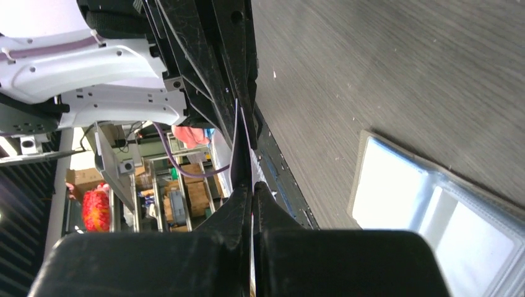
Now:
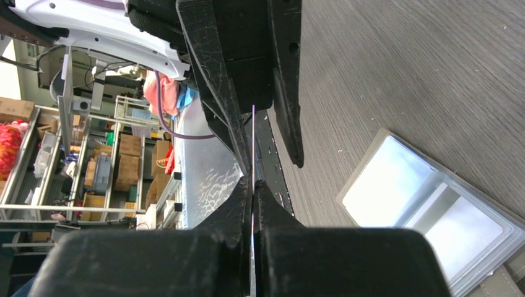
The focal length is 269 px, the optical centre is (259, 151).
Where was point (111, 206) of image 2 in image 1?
hidden
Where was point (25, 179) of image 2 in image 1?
[122, 229]
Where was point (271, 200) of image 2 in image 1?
on the gripper
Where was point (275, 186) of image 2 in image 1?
[296, 202]
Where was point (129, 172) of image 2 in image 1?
[199, 198]
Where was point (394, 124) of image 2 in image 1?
[374, 121]
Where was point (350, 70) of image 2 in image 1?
[319, 69]
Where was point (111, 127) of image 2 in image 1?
[172, 163]
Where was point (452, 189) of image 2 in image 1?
[447, 192]
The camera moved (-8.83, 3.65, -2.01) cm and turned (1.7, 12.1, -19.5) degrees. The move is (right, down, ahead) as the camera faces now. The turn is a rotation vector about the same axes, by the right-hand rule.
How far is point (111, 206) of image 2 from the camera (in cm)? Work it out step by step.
In image 1: hidden, so can't triangulate
Depth ≈ 369.0 cm
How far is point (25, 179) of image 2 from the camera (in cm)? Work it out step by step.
In image 1: (122, 229)
Lens distortion: small
With the camera's turn undone = (122, 229) rotated by (-1.7, -12.1, 19.5) degrees = (16, 181)
Shift in x = 16 - 25 = -9 px, too small to triangulate
Depth ≈ 341.1 cm
